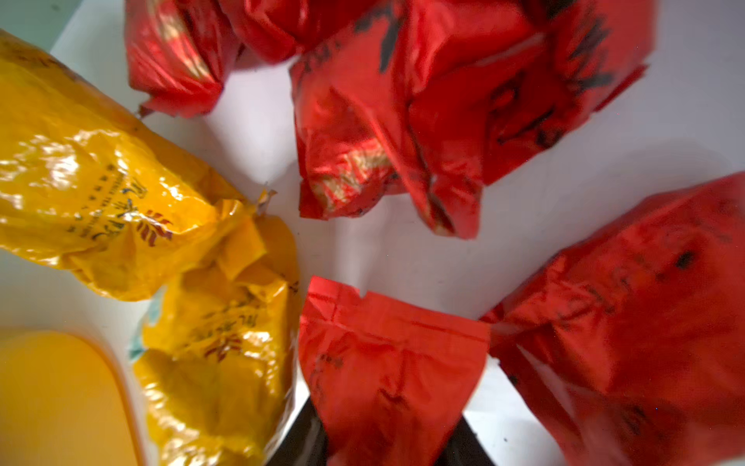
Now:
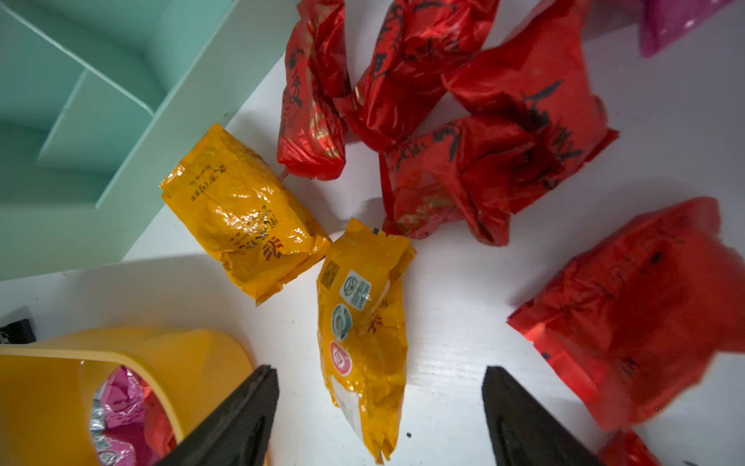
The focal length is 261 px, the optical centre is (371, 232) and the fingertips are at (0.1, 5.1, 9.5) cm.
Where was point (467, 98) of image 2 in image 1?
out of view
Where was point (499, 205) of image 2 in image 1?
[468, 170]
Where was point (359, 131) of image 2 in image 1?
[241, 25]
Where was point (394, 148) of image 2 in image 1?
[301, 58]
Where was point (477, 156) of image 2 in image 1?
[435, 71]
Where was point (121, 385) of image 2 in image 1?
out of view
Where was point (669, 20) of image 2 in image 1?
out of view
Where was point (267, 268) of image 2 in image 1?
[155, 258]
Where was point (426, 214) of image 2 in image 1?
[353, 178]
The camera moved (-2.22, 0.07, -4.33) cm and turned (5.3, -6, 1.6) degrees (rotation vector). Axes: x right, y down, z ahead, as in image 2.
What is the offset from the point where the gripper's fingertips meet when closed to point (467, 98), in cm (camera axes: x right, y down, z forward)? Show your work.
Same point in image 1: out of view, so can't triangulate
Depth by eye ≈ 9.7 cm
Right of the camera ≈ 3.6 cm
Down from the camera ≈ -4.6 cm
From the fingertips = (right, down, depth) − fingertips = (3.6, -4.6, 9.7) − (0.1, 5.1, 9.5) = (3.5, -9.7, 0.2) cm
If I closed now, would that point be between the fingertips? no
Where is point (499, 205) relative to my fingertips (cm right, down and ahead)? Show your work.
Same point in image 1: (468, 170)
Lens distortion: small
With the camera's turn undone = (468, 170) rotated by (-5.3, 6, -1.6) degrees = (497, 190)
Shift in y = 190 − 205 = -15 px
Pixels from centre = 190 − 232 = -42 px
Depth = (focal length × move down − pixels from centre × move ahead) / shift = (261 × 0.07 − (-42) × (-4.33)) / (-15) = (18.27 − 181.86) / (-15) = -163.59 / (-15) = 10.9 cm
Right of the camera = (x − centre x) × depth / focal length = (499 − 371) × 10.9 / 261 = 5.3 cm
Down from the camera = (y − centre y) × depth / focal length = (205 − 232) × 10.9 / 261 = -1.1 cm
From the fingertips = (right, down, depth) − fingertips = (5.3, -1.1, 10.9) − (0.1, 5.1, 9.5) = (5.2, -6.2, 1.4) cm
If I closed now, would that point be between the fingertips? no
